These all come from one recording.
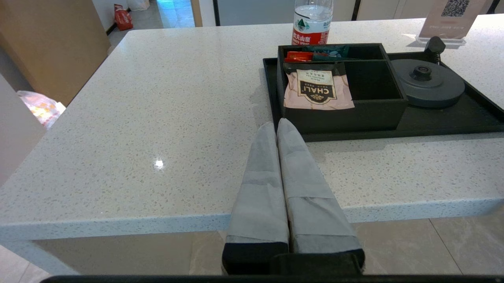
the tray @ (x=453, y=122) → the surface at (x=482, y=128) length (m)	0.035
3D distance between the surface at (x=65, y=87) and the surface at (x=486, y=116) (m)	2.055
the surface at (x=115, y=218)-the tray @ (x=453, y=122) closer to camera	surface at (x=115, y=218)
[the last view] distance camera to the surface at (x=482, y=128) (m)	0.377
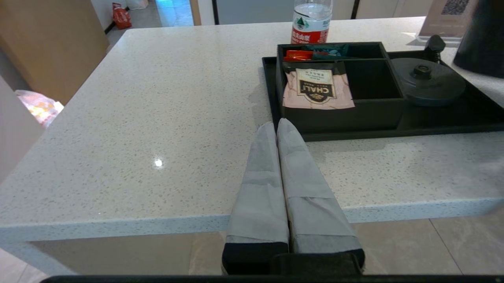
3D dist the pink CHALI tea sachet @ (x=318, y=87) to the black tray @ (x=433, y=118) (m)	0.207
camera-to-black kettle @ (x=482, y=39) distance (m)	0.459
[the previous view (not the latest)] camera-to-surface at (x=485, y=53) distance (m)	0.561
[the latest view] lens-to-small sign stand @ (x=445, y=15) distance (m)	0.580
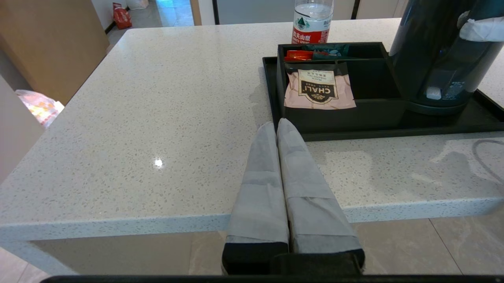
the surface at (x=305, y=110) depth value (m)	0.323
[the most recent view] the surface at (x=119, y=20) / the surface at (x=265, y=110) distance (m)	2.968
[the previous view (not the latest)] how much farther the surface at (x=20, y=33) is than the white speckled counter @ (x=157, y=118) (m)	0.953
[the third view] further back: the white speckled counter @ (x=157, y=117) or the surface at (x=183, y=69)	surface at (x=183, y=69)
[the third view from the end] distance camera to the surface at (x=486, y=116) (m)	0.406
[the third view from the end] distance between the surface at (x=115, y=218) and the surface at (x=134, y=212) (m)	0.022
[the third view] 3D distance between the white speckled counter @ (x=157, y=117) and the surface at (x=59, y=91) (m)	1.623
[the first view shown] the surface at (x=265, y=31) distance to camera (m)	0.665
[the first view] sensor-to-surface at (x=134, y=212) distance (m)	0.298
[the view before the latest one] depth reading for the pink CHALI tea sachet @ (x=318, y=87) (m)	0.337
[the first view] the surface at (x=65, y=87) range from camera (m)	1.658
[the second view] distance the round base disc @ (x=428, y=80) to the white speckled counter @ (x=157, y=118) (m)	0.460
